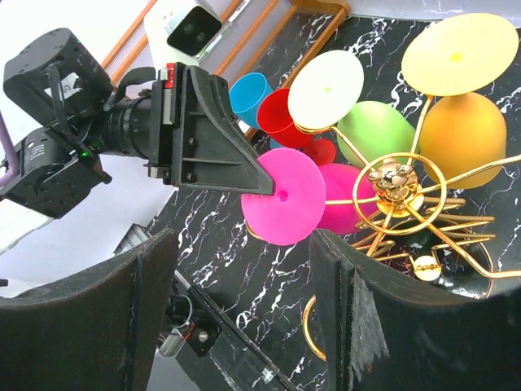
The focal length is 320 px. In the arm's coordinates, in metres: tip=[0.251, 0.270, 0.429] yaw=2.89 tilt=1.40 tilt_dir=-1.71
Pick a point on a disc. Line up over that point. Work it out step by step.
Disc: pixel (464, 52)
Where the gripper would land: (401, 323)
Gap right in the picture ≈ 0.128 m
Gap up in the picture ≈ 0.142 m
Picture right, in the arm's axes = (cos(yaw), sin(yaw)) = (cos(2.89), sin(2.89)) = (-0.969, 0.249)
Picture up, in the arm's axes = (-sin(yaw), cos(yaw)) = (-0.249, -0.969)
Move = gap right · picture right + gap up · picture up = 0.128 · (-0.969, 0.249) + 0.142 · (-0.249, -0.969) = (-0.159, -0.106) m
New position = tip + move = (0.251, 0.270) + (-0.159, -0.106) = (0.092, 0.164) m
Length of the move = √((-0.159)² + (-0.106)²) = 0.191 m
Lined up before moving (within 0.02 m)? 0.191 ≥ 0.02, so no
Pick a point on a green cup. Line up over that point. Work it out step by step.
Green cup: pixel (375, 126)
Where the gripper would land: (401, 323)
Gap right in the picture ≈ 0.054 m (measured in the arm's xy plane; from this camera angle, the point appears left of the landing spot)
Gap up in the picture ≈ 0.141 m
Picture right, in the arm's axes = (cos(yaw), sin(yaw)) = (cos(2.89), sin(2.89)) = (-0.969, 0.249)
Picture up, in the arm's axes = (-sin(yaw), cos(yaw)) = (-0.249, -0.969)
Move = gap right · picture right + gap up · picture up = 0.054 · (-0.969, 0.249) + 0.141 · (-0.249, -0.969) = (-0.087, -0.123) m
New position = tip + move = (0.251, 0.270) + (-0.087, -0.123) = (0.164, 0.147) m
Length of the move = √((-0.087)² + (-0.123)²) = 0.151 m
Lined up before moving (within 0.02 m)? 0.151 ≥ 0.02, so no
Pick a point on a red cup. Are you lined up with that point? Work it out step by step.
Red cup: pixel (273, 118)
Where the gripper would land: (401, 323)
Gap right in the picture ≈ -0.117 m
Gap up in the picture ≈ 0.328 m
Picture right, in the arm's axes = (cos(yaw), sin(yaw)) = (cos(2.89), sin(2.89)) = (-0.969, 0.249)
Picture up, in the arm's axes = (-sin(yaw), cos(yaw)) = (-0.249, -0.969)
Move = gap right · picture right + gap up · picture up = -0.117 · (-0.969, 0.249) + 0.328 · (-0.249, -0.969) = (0.032, -0.347) m
New position = tip + move = (0.251, 0.270) + (0.032, -0.347) = (0.283, -0.077) m
Length of the move = √(0.032² + (-0.347)²) = 0.348 m
Lined up (within 0.02 m)? 0.348 ≥ 0.02, so no
